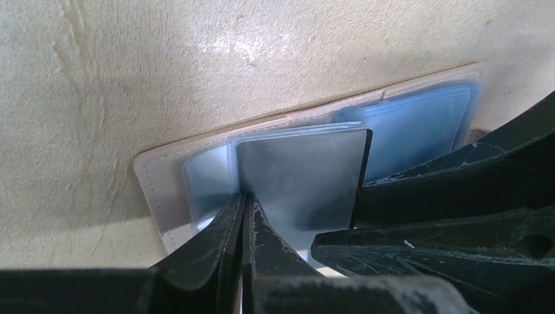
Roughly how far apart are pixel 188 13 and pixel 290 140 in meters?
0.06

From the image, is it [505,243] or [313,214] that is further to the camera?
[313,214]

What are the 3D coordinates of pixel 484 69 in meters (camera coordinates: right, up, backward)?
(0.098, 0.042, -0.167)

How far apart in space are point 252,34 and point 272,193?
2.72 inches

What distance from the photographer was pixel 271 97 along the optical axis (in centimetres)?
12.7

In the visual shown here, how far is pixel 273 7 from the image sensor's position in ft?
0.35

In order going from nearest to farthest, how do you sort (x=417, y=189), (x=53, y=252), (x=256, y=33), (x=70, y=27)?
(x=70, y=27) → (x=256, y=33) → (x=53, y=252) → (x=417, y=189)

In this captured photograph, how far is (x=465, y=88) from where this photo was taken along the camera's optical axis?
16.5 centimetres

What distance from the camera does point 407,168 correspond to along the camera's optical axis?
177 millimetres

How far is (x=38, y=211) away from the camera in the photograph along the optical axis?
116 mm

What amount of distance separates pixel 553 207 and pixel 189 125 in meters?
0.12

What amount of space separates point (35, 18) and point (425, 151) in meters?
0.17

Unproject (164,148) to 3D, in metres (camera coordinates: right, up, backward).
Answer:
(-0.040, 0.003, -0.121)

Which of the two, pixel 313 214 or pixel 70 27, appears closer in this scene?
pixel 70 27

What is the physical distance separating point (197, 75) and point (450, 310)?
9.7cm

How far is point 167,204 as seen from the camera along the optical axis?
137mm

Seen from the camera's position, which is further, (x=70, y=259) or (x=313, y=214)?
(x=313, y=214)

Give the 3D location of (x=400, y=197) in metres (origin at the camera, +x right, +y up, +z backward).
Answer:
(0.055, -0.018, -0.158)

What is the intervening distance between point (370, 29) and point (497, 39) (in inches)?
2.87

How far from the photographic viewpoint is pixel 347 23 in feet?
0.40

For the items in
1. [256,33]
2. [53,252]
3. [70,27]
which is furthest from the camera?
[53,252]

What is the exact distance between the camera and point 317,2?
11.1 cm

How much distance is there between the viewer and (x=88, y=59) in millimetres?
94
